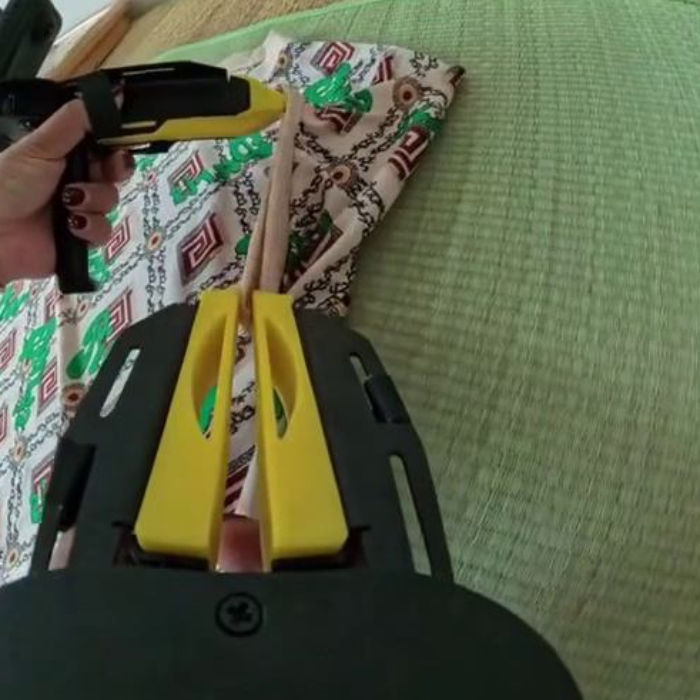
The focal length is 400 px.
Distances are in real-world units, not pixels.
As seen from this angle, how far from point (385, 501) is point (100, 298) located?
319 mm

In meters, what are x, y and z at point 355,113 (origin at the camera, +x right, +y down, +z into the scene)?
(0.013, -0.175, 0.273)

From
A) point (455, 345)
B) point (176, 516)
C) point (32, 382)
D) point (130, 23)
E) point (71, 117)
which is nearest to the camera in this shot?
point (176, 516)

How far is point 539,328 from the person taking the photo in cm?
18.9

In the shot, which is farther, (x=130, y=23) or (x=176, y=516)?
(x=130, y=23)

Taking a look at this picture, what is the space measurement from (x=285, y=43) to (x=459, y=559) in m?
0.435

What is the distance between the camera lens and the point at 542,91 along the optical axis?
235 mm

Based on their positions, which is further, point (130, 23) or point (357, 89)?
point (130, 23)

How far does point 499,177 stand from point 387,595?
0.233m

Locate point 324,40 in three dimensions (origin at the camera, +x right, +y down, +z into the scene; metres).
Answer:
(-0.006, -0.304, 0.328)

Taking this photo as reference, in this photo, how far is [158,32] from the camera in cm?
52.0

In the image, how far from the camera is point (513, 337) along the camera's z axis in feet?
0.630

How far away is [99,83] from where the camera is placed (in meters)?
0.128

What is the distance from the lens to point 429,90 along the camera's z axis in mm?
255

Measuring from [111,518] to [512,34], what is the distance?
39.2 cm

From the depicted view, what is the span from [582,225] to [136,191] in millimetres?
376

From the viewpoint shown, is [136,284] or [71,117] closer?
[71,117]

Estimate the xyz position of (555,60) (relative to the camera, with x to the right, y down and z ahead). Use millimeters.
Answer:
(170, -203, 240)

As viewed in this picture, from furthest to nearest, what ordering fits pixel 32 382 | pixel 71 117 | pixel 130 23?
1. pixel 130 23
2. pixel 32 382
3. pixel 71 117

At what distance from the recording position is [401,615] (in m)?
0.052

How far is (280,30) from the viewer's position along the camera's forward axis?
0.364 metres

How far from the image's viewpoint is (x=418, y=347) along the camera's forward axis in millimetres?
205

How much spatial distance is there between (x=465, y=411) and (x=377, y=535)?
0.129 m
